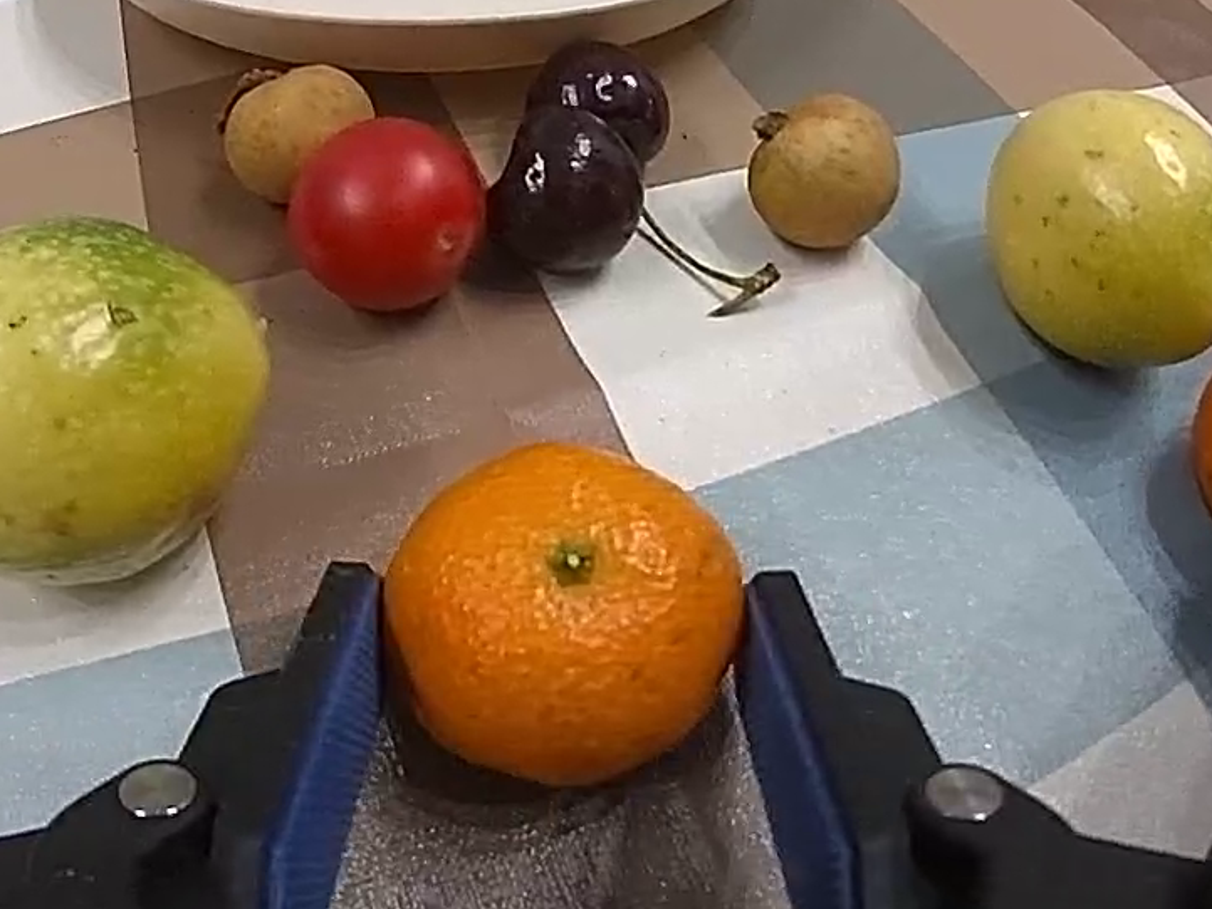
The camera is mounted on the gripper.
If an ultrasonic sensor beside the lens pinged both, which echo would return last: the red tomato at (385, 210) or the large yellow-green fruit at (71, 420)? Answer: The red tomato
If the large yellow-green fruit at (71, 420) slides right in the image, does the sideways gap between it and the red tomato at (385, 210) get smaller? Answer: Yes
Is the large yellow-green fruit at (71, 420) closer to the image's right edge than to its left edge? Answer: No
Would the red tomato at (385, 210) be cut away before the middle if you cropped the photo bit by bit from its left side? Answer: Yes
